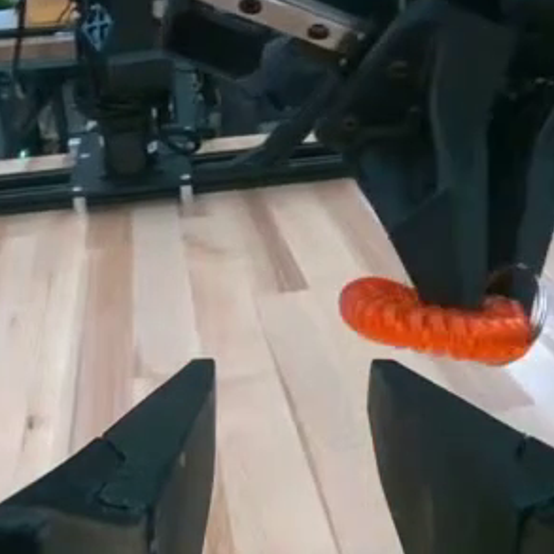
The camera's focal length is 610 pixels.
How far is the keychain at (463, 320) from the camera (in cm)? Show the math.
True size ≈ 4.7 cm
Edge pixels: (347, 322), (543, 320)
Size in pixels = √((543 - 347)² + (322 - 320)²) = 196 px
Depth = focal length · true size / size in pixels = 610 · 4.7 / 196 = 14.6 cm
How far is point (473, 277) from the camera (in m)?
0.15
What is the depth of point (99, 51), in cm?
54.1
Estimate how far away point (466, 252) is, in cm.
15.2
